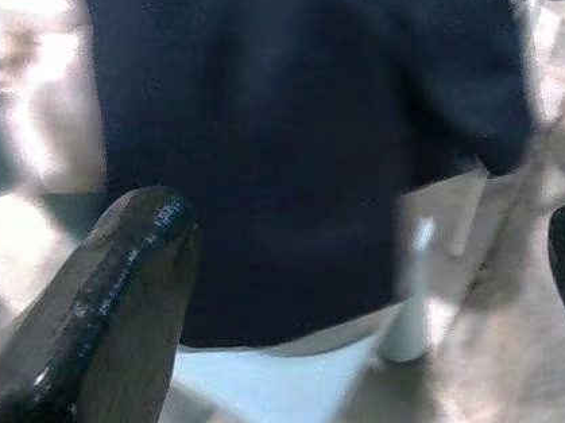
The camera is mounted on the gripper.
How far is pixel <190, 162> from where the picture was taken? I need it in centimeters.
Approximately 19.3cm
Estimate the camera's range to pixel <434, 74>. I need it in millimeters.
Approximately 248mm
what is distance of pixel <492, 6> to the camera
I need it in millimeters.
Approximately 259mm
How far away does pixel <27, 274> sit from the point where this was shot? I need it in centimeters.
Approximately 98.1cm
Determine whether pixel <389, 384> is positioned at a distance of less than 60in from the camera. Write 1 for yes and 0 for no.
1
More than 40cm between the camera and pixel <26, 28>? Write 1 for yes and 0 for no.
0
